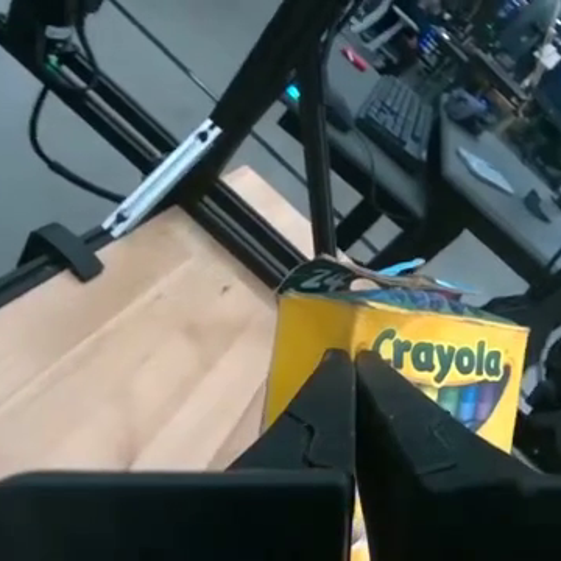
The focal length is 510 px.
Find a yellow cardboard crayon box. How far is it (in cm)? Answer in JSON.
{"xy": [409, 318], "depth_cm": 11.6}
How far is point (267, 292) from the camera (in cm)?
58.4
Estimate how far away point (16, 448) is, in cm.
32.2
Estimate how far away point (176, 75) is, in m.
1.815
